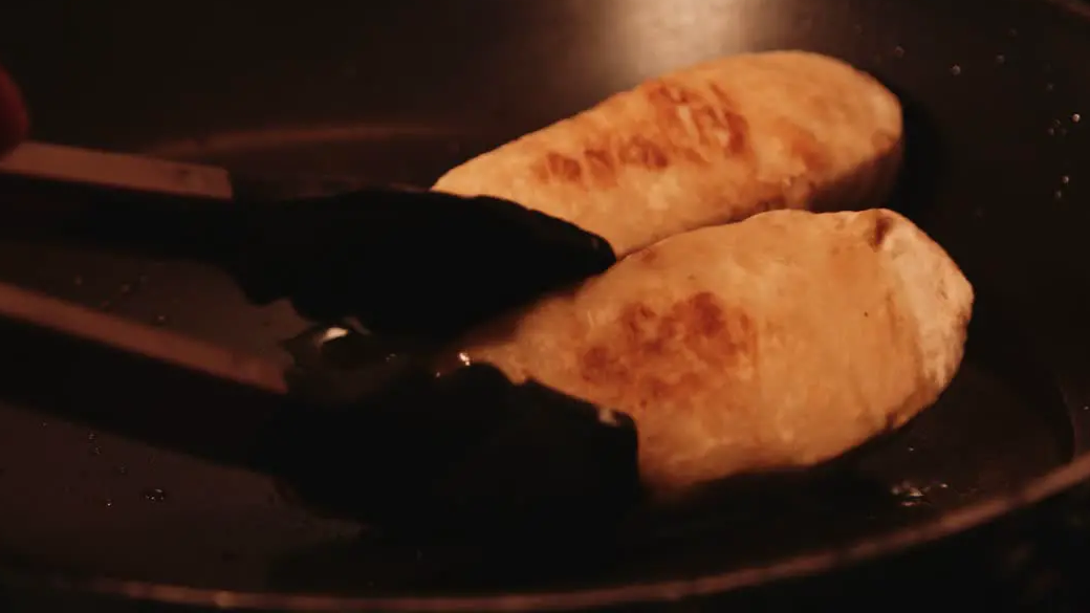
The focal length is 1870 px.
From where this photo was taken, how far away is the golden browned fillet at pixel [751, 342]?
18.9 inches
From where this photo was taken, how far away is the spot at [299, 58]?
25.0 inches
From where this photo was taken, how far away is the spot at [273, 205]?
18.5 inches
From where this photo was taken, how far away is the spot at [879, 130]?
22.3 inches
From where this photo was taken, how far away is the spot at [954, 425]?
20.8 inches
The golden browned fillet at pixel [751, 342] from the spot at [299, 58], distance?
9.0 inches
